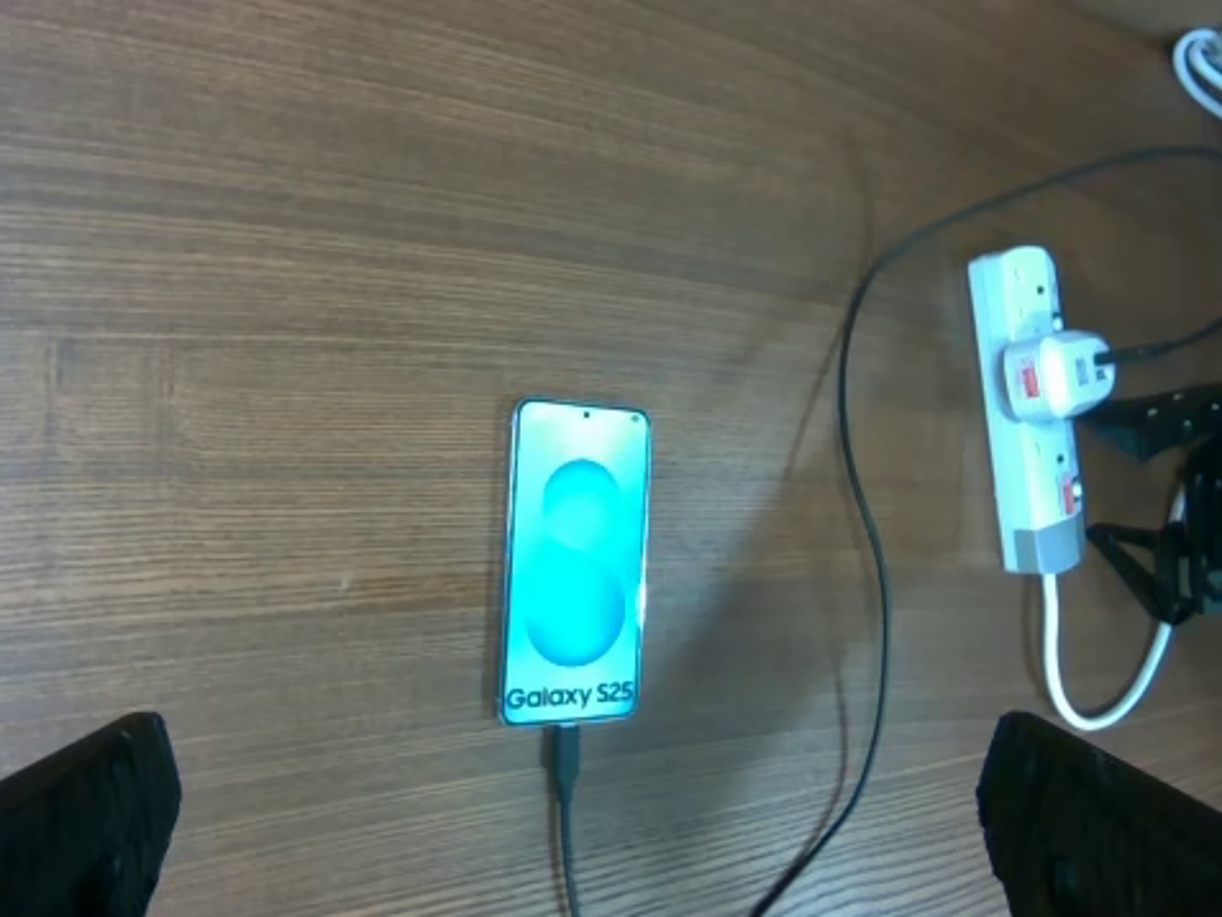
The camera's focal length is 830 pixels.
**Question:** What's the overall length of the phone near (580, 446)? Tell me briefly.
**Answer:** Estimated 14.4 centimetres.

